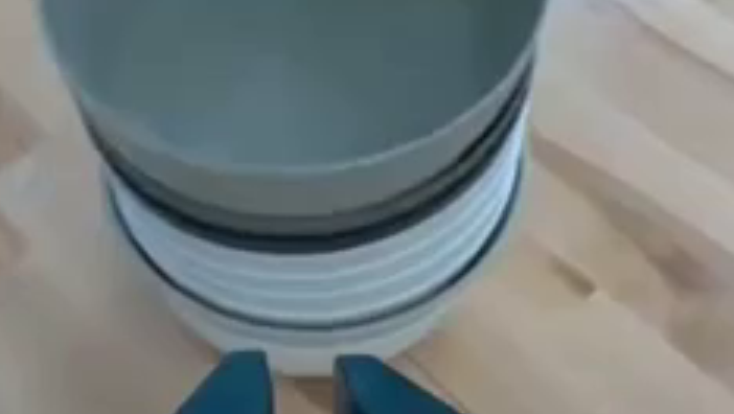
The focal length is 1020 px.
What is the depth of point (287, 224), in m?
0.32
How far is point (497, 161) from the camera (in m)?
0.33
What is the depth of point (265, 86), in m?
0.39
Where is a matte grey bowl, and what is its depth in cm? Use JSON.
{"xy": [290, 32], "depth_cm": 38.8}
